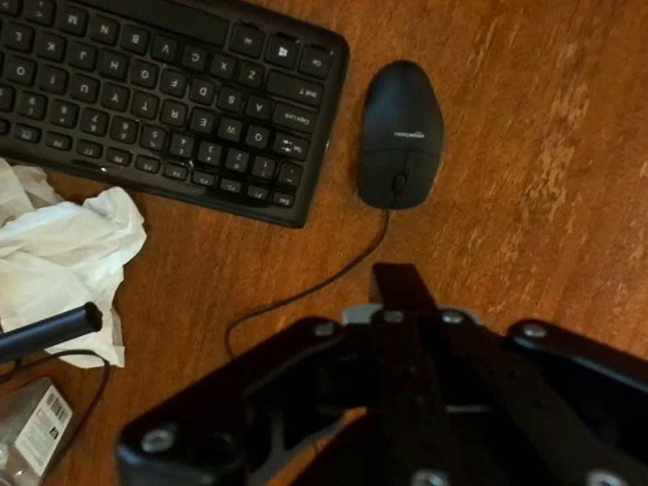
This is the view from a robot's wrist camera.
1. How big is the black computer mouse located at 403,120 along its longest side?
~4.1 in
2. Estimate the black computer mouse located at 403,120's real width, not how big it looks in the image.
~2.3 in
